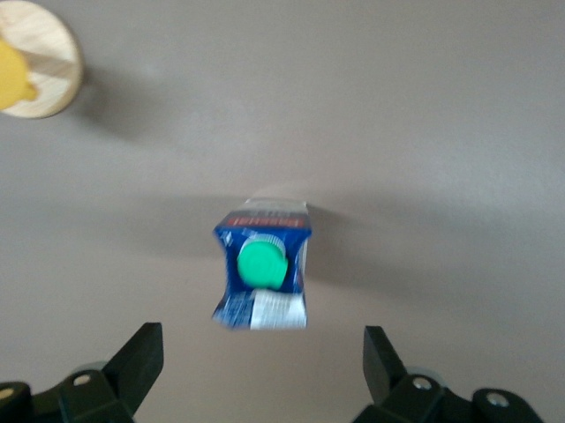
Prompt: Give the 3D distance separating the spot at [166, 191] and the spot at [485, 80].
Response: 41.1 centimetres

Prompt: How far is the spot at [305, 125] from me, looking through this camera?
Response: 41.5 centimetres

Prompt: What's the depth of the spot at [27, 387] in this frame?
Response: 10.2 centimetres

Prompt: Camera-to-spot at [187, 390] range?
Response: 46.9 centimetres

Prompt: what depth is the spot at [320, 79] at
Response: 40.7 centimetres

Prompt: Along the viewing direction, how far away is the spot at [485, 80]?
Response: 40.4 centimetres

